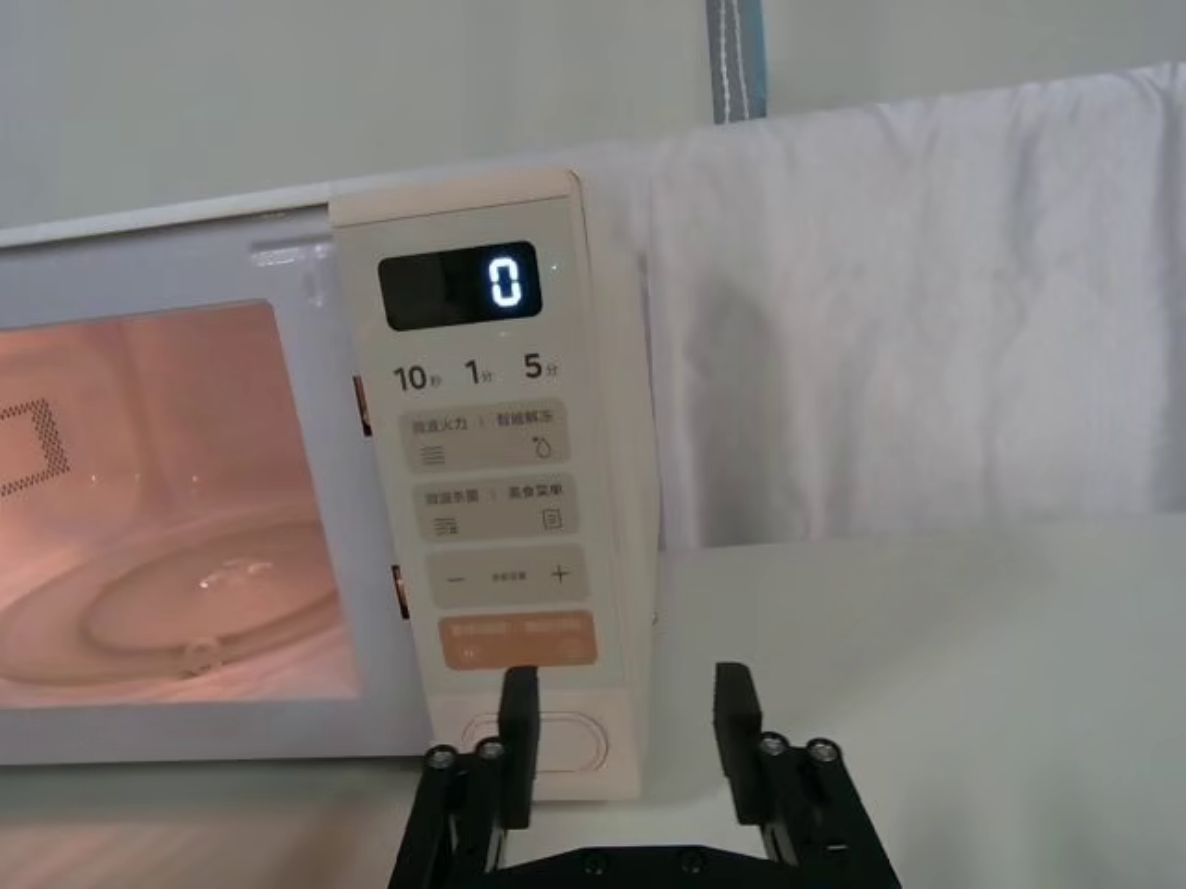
> gripper aperture needed for the display located at (471, 286)? (in inches)
about 0.9 inches
